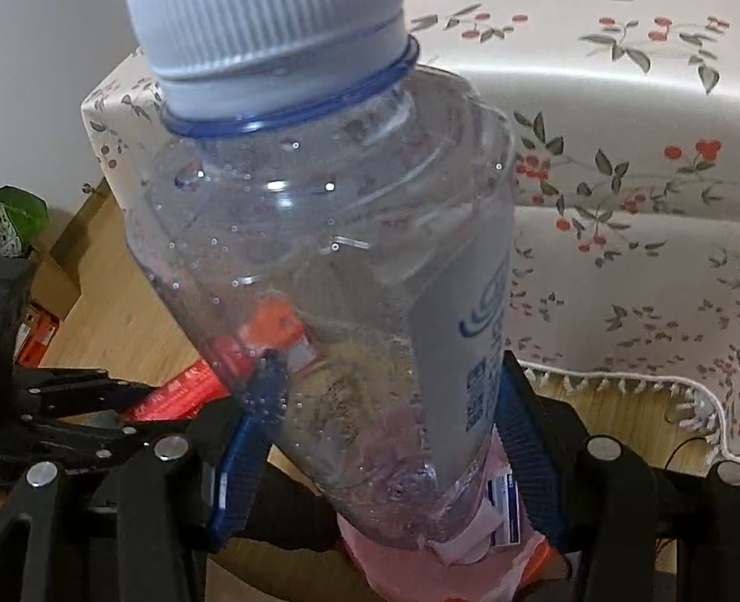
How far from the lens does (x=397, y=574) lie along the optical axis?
0.53 meters

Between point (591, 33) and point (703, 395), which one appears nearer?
point (591, 33)

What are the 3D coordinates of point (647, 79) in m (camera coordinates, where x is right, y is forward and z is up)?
(0.137, 0.175, 0.105)

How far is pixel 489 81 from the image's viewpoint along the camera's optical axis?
21.9 cm

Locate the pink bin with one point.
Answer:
(446, 580)

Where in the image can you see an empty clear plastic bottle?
(328, 230)

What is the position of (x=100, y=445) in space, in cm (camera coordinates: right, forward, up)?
(-13.2, 19.1, -7.5)

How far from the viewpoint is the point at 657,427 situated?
27.96 inches

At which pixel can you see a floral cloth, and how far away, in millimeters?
(684, 67), 168 millimeters

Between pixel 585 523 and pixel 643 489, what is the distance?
1.2 cm

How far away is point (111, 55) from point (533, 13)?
2.12m

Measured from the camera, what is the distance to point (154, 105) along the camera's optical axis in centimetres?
37.0

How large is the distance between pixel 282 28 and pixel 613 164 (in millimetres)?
241

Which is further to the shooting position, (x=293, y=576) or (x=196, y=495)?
(x=293, y=576)

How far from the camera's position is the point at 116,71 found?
47.0 centimetres

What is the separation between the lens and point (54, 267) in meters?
1.38

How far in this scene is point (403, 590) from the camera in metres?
0.49

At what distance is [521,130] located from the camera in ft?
0.78

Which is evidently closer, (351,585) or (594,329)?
(594,329)
